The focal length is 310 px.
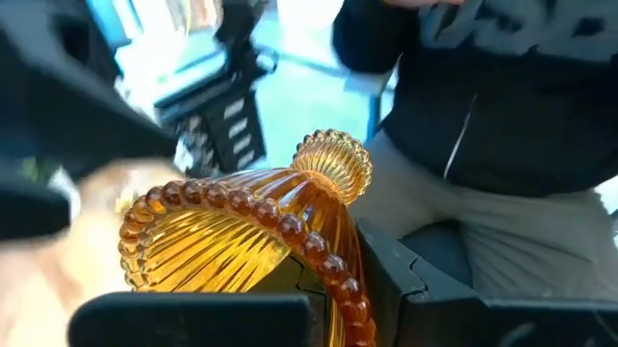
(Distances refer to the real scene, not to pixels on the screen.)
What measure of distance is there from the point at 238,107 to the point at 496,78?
472mm

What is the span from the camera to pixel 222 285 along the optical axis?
11.1 cm

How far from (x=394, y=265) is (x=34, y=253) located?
470 mm

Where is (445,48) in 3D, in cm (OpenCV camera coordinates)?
(24.2, -23.3, 56.2)

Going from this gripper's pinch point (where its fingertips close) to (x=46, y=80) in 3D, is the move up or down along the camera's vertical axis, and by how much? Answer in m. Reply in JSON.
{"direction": "up", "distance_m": 0.056}

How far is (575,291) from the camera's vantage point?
47.6 cm

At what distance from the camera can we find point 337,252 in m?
0.078

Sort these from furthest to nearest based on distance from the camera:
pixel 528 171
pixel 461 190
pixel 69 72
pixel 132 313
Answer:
1. pixel 461 190
2. pixel 528 171
3. pixel 69 72
4. pixel 132 313

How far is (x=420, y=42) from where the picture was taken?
605 mm

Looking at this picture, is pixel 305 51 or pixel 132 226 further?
pixel 305 51

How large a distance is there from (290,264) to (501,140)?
1.978 ft

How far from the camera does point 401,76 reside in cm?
67.7

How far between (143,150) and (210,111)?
18.97 inches

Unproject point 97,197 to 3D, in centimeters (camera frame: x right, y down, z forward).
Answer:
(-30.1, 2.9, 43.4)

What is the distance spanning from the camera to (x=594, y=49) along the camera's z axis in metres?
0.461

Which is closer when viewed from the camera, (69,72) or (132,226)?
(132,226)

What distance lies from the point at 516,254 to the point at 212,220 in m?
0.608

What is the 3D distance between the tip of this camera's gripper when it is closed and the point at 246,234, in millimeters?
35

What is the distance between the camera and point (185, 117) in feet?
1.818

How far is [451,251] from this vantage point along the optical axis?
674 millimetres

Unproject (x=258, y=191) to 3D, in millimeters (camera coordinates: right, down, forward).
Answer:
(-14, 4, 80)

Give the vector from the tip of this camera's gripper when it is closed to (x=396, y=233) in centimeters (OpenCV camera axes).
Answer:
(17.5, 10.6, 57.7)

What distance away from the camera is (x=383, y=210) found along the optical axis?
68.4cm

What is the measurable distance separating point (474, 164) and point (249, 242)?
58.2 centimetres

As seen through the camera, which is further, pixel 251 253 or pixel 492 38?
pixel 492 38

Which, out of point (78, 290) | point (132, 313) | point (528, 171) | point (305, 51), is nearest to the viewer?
point (132, 313)

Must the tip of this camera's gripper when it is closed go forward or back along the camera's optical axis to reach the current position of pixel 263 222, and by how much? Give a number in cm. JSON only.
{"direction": "back", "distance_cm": 3.5}
